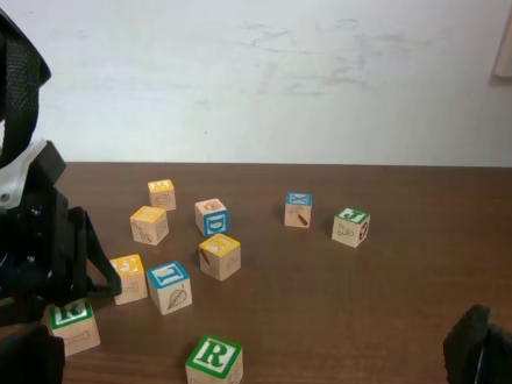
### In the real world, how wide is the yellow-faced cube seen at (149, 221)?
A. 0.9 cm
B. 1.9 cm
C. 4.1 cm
C. 4.1 cm

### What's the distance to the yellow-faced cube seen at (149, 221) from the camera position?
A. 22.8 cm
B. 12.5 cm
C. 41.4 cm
C. 41.4 cm

